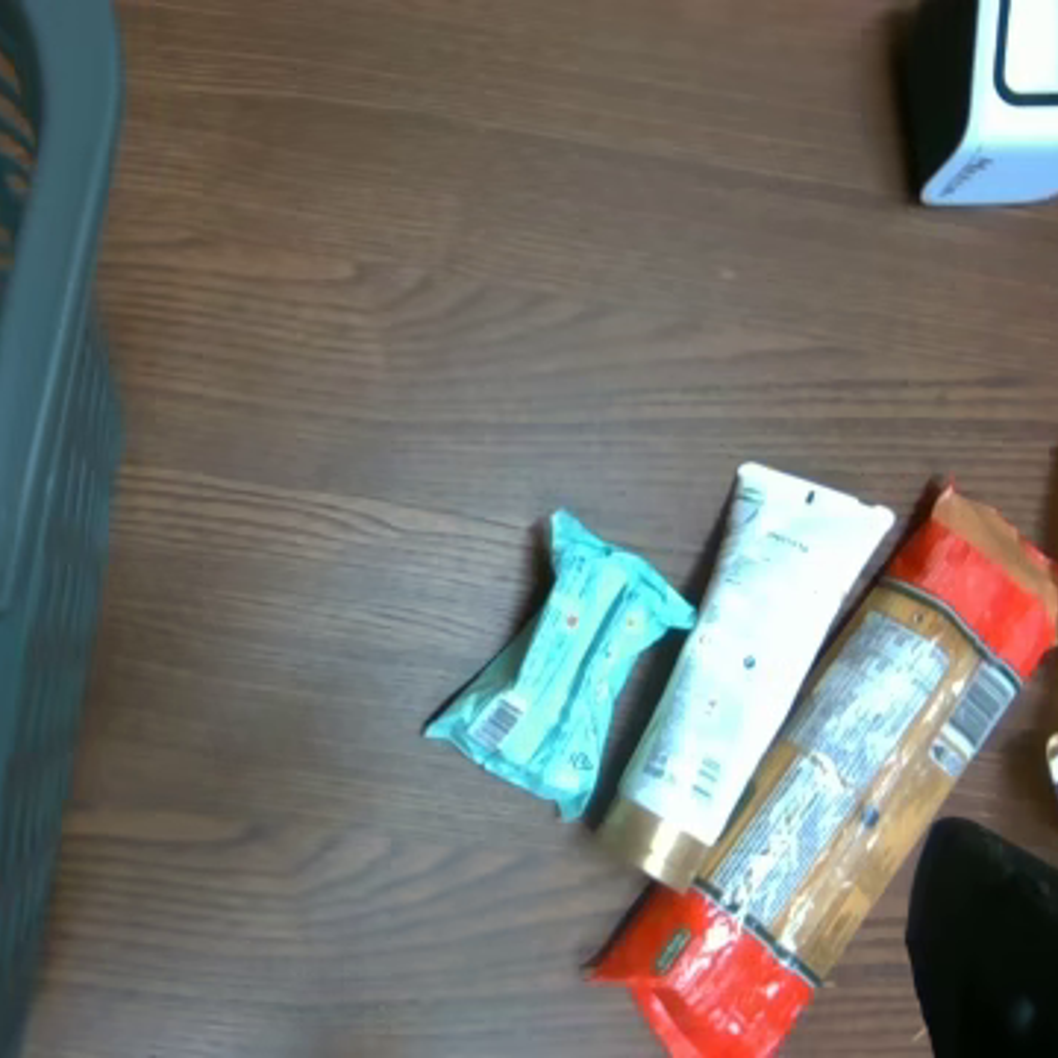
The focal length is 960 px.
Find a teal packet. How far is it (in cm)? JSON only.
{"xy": [524, 721], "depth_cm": 44.0}
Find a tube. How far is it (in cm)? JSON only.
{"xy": [806, 530], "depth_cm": 46.6}
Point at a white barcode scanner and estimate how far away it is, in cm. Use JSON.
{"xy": [1021, 69], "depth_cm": 46.4}
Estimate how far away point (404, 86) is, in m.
0.509
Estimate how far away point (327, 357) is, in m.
0.485
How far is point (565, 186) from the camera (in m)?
0.510
